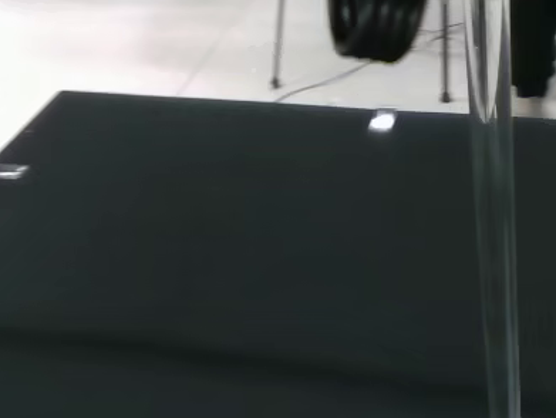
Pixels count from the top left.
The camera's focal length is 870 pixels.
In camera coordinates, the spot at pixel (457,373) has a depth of 557 mm.
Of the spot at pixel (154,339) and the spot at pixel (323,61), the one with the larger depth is the spot at pixel (323,61).
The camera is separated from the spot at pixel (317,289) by 634 mm.
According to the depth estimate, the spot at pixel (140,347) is 607 mm from the camera.
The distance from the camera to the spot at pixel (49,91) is 2497 mm.
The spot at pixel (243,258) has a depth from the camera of 673 mm.
